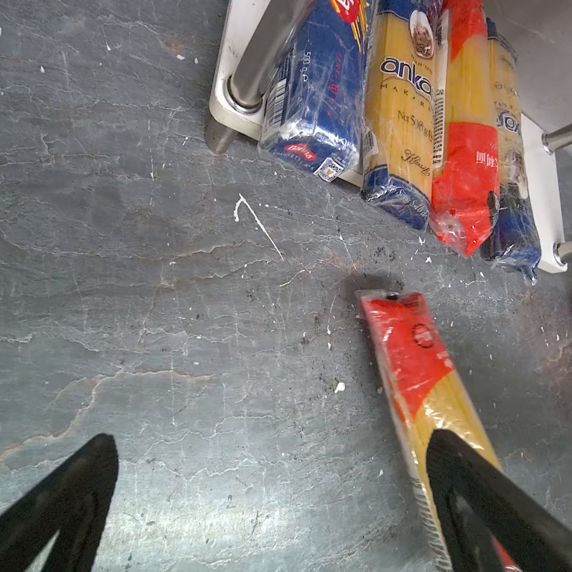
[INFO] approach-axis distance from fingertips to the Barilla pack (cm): 17.0
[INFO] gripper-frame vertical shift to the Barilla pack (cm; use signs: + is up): +8.8
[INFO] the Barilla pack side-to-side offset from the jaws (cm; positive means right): +2.9
